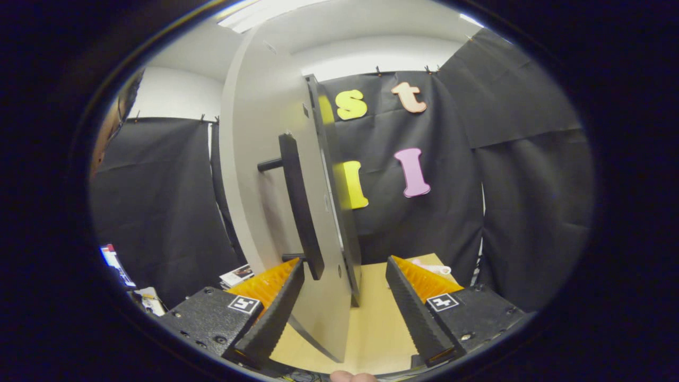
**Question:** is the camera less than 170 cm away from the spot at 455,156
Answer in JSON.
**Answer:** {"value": true}

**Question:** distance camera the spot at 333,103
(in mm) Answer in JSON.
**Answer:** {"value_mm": 994}

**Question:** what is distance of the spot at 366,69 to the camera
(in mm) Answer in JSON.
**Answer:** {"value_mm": 940}

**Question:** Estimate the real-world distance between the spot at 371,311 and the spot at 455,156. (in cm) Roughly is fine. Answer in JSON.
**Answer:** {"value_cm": 101}

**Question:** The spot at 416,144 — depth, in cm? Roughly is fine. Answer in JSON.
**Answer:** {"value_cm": 89}

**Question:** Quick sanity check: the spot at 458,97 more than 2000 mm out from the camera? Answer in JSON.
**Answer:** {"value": false}

